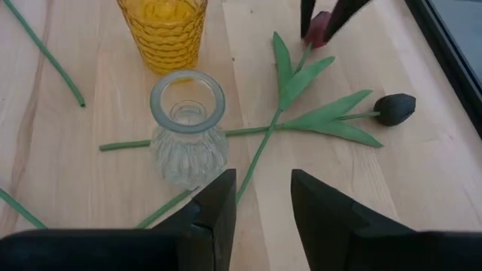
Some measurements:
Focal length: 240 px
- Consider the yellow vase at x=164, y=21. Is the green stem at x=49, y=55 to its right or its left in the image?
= left
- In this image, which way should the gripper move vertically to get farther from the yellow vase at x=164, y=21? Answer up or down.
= down
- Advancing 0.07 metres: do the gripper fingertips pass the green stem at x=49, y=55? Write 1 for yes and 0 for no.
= 0
